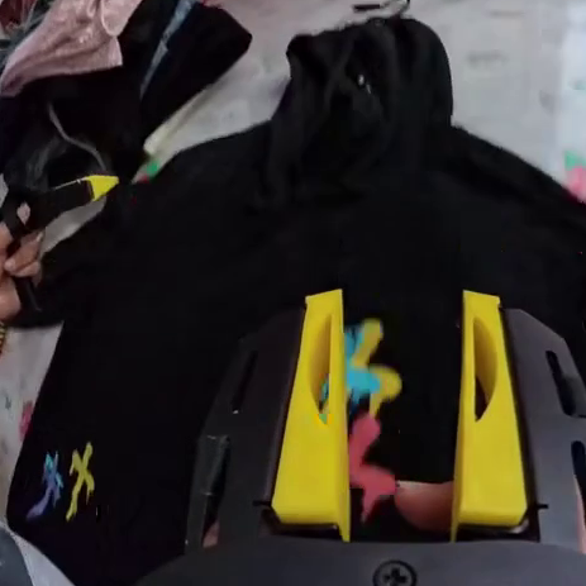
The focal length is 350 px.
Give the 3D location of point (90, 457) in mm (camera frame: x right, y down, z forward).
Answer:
(-254, 189, 375)

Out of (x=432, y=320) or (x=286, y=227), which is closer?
(x=432, y=320)

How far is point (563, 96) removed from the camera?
265 millimetres

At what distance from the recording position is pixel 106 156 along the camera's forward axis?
23.17 inches

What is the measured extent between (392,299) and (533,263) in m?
0.11

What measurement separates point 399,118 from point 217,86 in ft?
1.54

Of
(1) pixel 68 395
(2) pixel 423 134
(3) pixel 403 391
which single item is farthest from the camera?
(1) pixel 68 395

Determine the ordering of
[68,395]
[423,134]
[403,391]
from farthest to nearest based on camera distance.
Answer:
[68,395]
[423,134]
[403,391]

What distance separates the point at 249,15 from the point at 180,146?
525 mm

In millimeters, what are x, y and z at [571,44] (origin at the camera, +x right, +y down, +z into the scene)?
(324, -325, 286)

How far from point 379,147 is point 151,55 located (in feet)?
1.49

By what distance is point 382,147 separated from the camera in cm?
30.7

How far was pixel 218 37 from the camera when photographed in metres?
0.55

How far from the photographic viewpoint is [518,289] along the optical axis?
214mm

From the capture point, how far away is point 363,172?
314mm

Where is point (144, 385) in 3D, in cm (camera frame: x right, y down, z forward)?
(-15.7, 9.2, 35.3)

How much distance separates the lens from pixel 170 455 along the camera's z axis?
0.31 meters

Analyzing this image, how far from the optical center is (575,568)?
0.03m

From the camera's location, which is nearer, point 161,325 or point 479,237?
point 479,237

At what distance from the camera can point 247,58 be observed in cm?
63.3

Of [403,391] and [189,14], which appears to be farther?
[189,14]

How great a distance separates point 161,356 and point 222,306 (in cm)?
8.6

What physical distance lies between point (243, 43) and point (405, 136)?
17.45 inches
